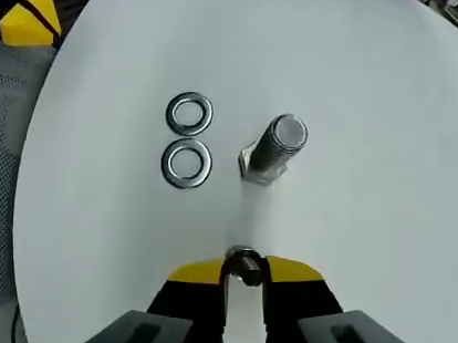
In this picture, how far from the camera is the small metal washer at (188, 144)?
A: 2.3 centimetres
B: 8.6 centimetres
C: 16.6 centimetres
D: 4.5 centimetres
C
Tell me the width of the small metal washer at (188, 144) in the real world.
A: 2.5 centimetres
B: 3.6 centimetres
B
